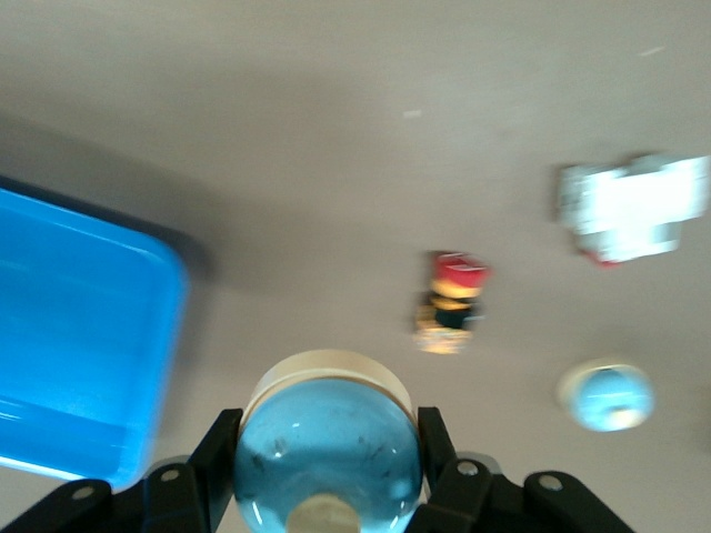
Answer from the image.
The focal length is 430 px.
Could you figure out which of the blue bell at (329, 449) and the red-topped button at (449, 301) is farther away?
The red-topped button

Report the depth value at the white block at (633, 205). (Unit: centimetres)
29.6 centimetres

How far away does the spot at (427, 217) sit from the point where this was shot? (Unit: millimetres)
334 millimetres

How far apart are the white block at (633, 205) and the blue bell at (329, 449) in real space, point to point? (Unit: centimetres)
28.4 centimetres

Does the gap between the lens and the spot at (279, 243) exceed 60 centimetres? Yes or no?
No

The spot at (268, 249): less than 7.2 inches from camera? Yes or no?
No

